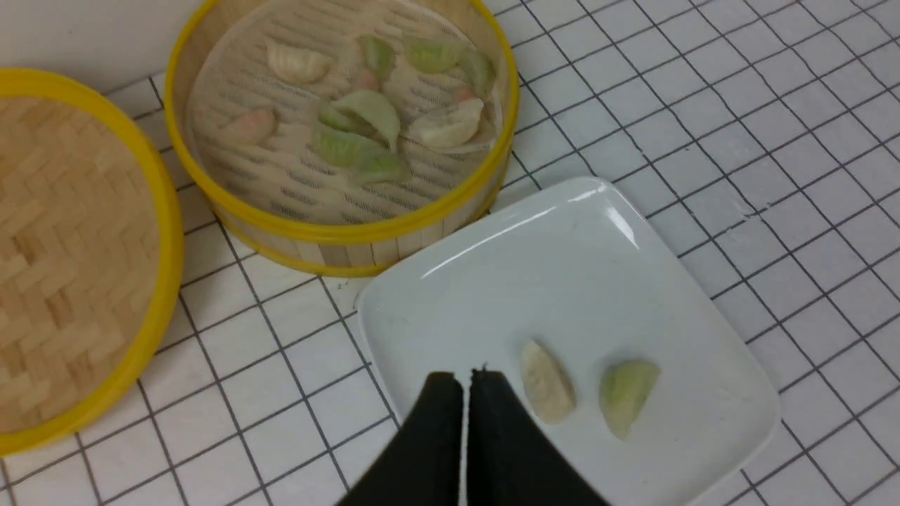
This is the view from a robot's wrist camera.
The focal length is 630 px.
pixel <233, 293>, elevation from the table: 0 cm
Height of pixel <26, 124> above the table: 6 cm
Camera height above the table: 44 cm
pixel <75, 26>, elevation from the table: 7 cm
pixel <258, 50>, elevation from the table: 5 cm
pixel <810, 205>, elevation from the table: 0 cm
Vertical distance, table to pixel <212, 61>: 5 cm
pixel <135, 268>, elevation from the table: 5 cm
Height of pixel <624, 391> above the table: 3 cm
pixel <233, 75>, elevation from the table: 5 cm
